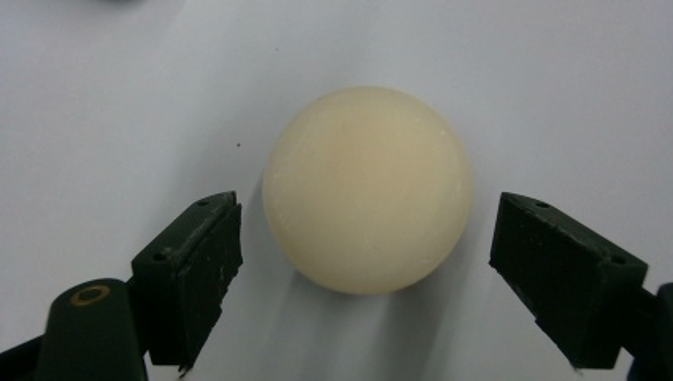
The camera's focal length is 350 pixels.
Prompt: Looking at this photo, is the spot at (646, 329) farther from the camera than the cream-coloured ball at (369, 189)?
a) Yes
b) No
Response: b

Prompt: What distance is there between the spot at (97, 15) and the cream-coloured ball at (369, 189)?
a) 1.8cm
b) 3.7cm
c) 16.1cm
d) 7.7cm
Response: c

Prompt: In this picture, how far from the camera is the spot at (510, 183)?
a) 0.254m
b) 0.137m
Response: b

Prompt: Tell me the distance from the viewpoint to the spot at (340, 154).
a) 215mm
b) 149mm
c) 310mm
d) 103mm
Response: d

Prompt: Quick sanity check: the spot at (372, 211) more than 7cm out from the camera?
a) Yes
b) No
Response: a

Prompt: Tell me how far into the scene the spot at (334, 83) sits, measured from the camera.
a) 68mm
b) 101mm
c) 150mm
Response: c

